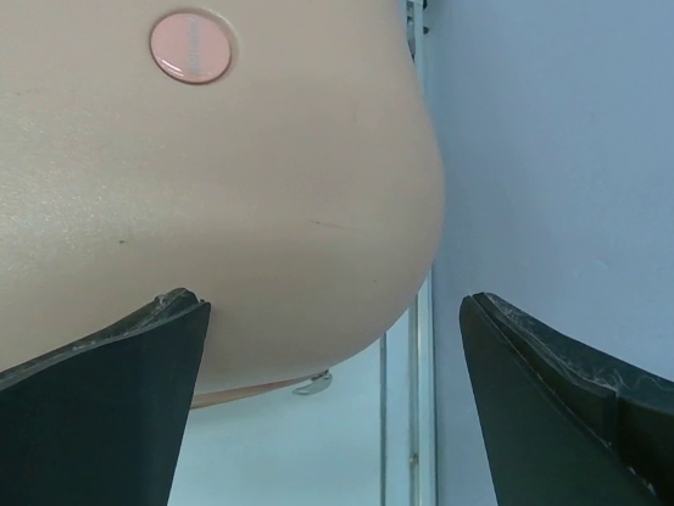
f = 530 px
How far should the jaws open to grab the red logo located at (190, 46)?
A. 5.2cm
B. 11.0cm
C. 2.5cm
C. 2.5cm
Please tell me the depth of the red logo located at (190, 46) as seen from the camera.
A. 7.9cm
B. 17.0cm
B. 17.0cm
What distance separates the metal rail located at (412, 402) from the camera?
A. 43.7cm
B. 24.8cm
A. 43.7cm
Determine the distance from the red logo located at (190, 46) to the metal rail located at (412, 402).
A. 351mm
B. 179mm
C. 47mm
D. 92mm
A. 351mm
